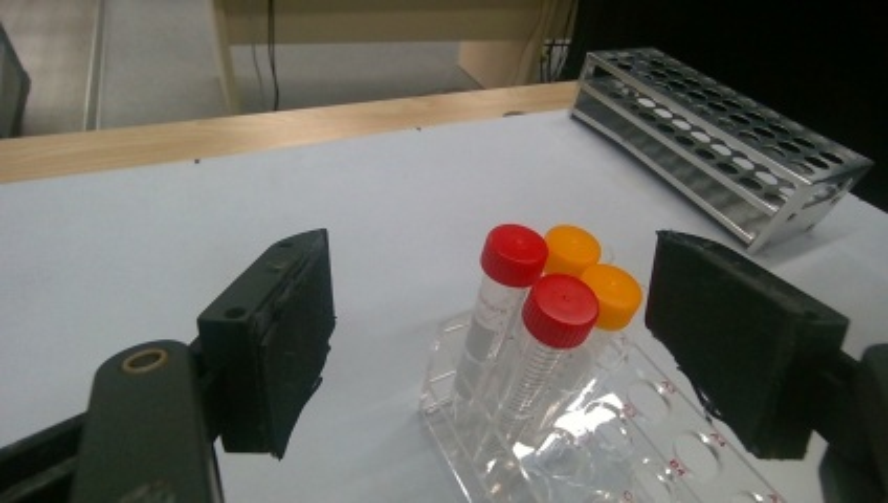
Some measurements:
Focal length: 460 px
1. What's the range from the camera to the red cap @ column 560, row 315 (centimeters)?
About 13 centimeters from the camera.
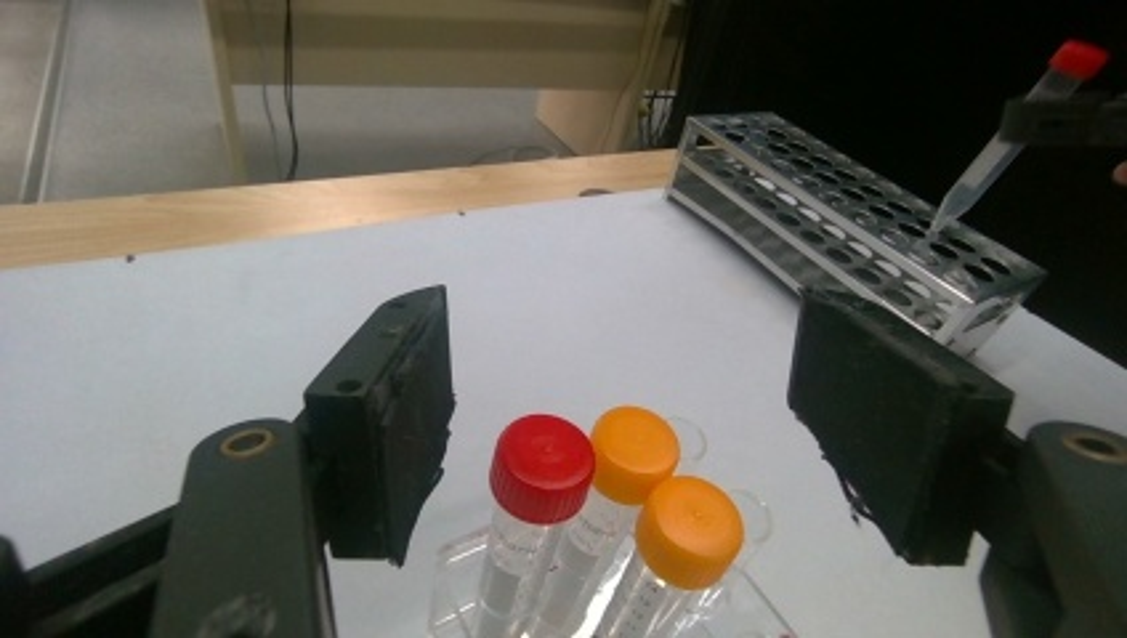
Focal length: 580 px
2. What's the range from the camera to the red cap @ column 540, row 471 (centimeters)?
About 11 centimeters from the camera.
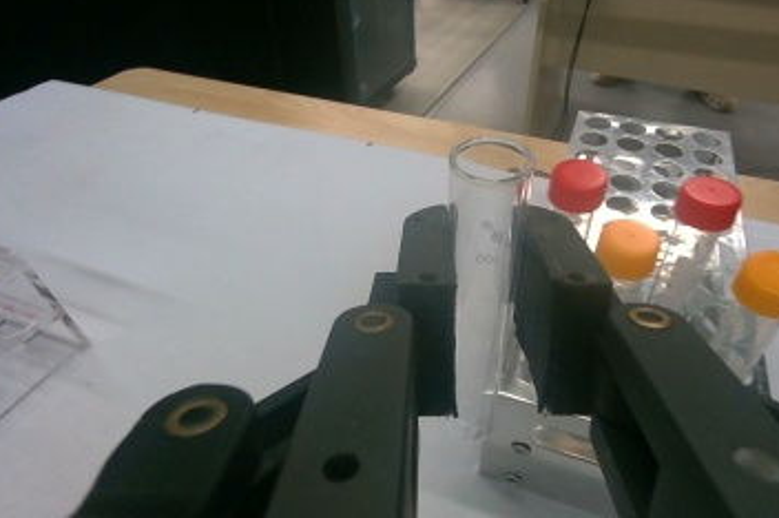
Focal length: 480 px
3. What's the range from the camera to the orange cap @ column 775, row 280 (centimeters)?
About 15 centimeters from the camera.
